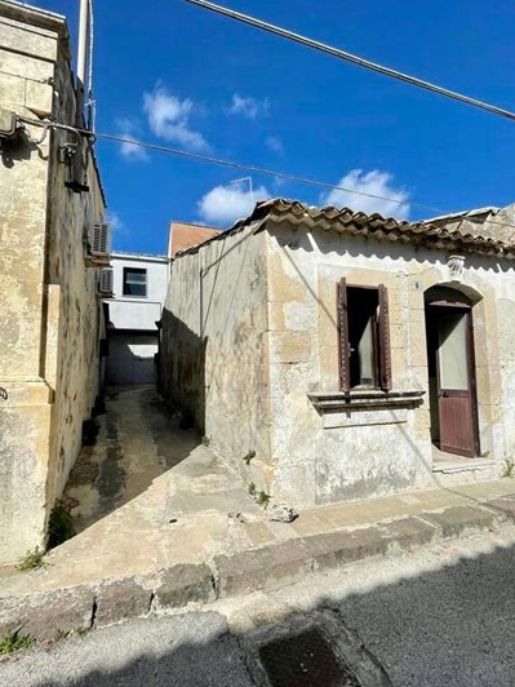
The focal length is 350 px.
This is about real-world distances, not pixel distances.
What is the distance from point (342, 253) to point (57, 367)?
393cm

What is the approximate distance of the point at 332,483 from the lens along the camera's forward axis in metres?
4.74

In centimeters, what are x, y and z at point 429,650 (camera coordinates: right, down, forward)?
(121, 215, 240)

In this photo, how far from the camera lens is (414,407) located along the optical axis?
5.24 m

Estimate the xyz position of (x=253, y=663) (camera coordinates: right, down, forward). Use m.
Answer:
(-0.02, 2.12, 2.31)

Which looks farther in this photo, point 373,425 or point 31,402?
point 373,425

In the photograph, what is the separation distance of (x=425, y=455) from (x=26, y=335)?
5.38 meters

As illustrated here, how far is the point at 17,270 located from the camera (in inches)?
139

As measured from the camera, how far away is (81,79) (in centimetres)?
534

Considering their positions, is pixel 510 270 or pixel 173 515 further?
pixel 510 270

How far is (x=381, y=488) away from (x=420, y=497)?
1.78ft

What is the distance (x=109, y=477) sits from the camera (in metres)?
5.61

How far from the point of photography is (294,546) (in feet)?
11.5

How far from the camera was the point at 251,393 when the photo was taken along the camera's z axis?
17.3 ft

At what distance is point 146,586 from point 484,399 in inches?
229

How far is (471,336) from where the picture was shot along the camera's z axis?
244 inches

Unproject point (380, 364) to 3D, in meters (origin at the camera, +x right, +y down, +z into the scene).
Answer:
(1.84, 0.32, 5.22)

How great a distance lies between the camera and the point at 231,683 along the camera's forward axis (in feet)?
7.14

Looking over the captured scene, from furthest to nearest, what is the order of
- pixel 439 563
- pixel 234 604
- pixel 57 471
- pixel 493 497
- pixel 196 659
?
pixel 493 497, pixel 57 471, pixel 439 563, pixel 234 604, pixel 196 659

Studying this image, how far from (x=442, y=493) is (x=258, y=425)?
288cm

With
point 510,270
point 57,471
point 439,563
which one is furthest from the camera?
point 510,270

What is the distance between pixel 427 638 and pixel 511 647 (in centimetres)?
57

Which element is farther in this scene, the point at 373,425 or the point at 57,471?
the point at 373,425
